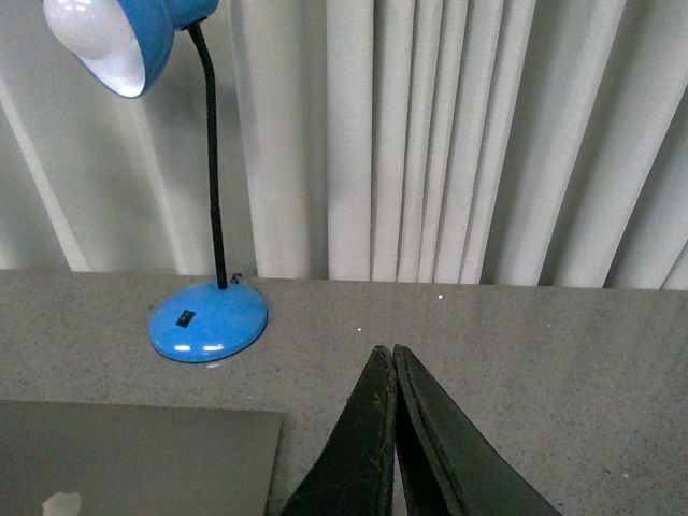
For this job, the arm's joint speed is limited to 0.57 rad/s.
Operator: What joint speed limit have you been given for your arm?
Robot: My joint speed limit is 0.57 rad/s.
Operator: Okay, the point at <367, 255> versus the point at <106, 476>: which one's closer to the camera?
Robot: the point at <106, 476>
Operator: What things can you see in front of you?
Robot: I can see a blue desk lamp, a pale curtain, a speckled grey surface, a flat dark grey panel with a whitish patch, and my dark gripper fingers.
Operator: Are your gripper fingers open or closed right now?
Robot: My gripper is closed, with the finger tips together.
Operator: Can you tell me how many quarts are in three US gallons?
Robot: 12 quarts
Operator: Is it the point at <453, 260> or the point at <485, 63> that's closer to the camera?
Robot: the point at <485, 63>
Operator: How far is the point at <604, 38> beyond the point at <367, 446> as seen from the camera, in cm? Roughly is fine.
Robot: 34 cm
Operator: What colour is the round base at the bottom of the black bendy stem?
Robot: Bright blue
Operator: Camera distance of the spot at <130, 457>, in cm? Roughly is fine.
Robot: 36 cm
